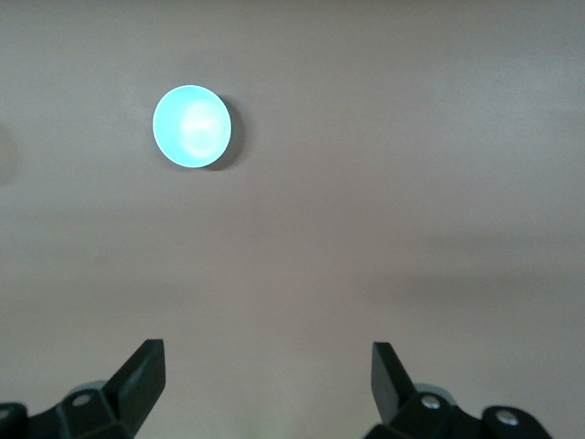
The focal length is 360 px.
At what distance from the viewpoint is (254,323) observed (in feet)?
2.046

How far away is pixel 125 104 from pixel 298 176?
306mm

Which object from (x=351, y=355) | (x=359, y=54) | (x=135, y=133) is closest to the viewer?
(x=359, y=54)

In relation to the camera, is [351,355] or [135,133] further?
[351,355]

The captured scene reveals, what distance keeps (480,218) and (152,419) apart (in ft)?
2.288

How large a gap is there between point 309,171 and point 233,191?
0.130 metres

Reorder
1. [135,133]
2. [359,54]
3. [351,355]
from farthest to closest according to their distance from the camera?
1. [351,355]
2. [135,133]
3. [359,54]

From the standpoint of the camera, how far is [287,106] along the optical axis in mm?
558

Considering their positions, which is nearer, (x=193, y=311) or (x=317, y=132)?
(x=317, y=132)

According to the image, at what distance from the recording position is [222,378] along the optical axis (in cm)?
64.6

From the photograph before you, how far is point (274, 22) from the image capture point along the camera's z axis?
53.8 cm

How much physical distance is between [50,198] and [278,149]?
0.406 meters

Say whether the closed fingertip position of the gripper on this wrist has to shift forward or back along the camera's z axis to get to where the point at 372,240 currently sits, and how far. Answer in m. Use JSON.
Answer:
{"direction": "forward", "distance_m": 0.422}

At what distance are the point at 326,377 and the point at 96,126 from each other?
0.585 meters

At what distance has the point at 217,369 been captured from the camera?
64.4 centimetres

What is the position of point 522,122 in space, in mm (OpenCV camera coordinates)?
(351, -152, 540)

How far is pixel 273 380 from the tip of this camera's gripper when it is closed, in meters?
0.529

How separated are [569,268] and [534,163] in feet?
0.609

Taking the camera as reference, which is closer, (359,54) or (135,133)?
(359,54)

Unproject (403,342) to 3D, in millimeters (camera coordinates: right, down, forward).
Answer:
(189, 211, 612)

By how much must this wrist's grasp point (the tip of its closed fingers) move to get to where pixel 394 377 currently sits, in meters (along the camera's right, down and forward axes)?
(0.044, -0.007, -0.046)

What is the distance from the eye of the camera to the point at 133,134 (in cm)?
58.1

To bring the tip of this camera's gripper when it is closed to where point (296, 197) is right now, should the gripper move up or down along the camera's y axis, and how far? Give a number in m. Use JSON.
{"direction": "up", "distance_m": 0.099}

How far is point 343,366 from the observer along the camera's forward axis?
2.057ft

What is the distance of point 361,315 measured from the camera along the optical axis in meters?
0.609

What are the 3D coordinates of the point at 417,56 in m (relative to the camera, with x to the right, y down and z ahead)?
(0.186, -0.250, 0.533)

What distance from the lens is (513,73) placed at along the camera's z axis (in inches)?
20.82
